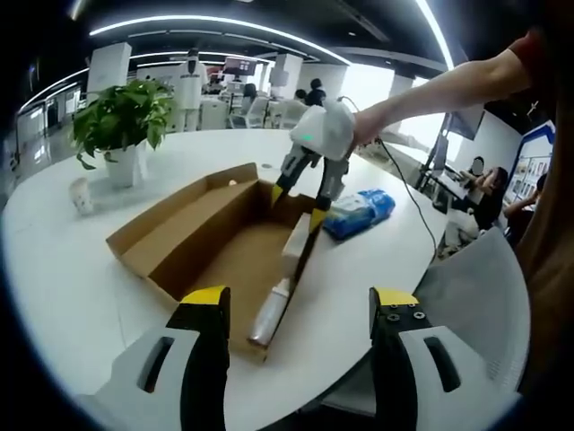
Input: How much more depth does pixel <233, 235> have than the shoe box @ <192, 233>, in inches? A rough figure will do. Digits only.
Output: 5
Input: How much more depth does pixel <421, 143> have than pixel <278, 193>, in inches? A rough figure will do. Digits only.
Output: 137
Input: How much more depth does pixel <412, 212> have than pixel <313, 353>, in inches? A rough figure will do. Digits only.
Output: 17
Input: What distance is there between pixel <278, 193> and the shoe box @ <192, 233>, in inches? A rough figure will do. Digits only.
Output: 6
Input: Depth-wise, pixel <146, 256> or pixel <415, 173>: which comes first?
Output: pixel <146, 256>
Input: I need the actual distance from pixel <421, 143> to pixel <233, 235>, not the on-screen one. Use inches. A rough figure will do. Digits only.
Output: 199
